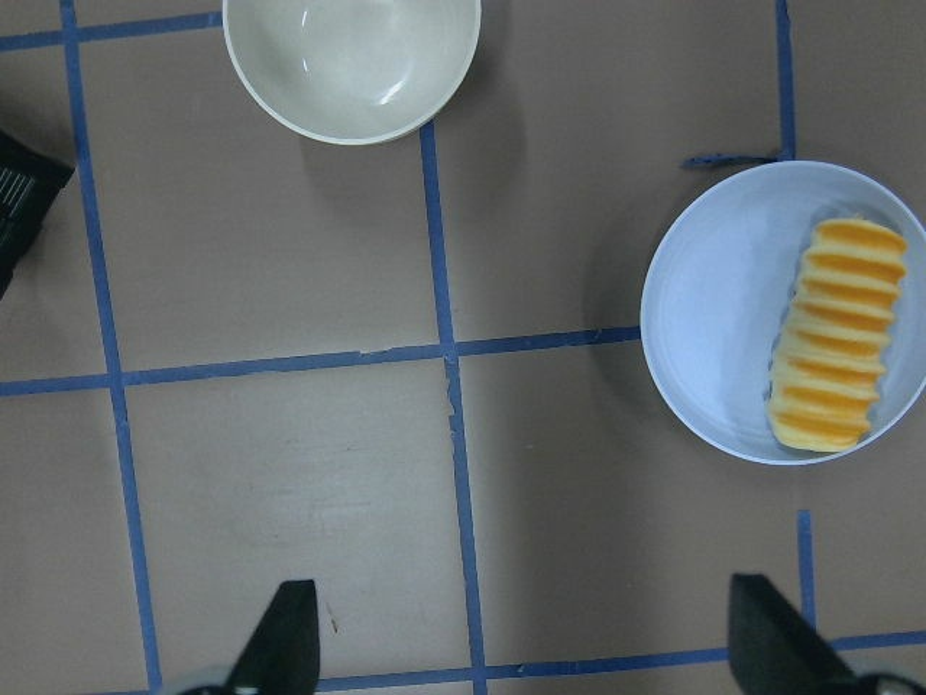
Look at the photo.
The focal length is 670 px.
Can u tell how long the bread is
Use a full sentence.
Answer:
In the real world, the longest dimension of the bread is about 6.1 in.
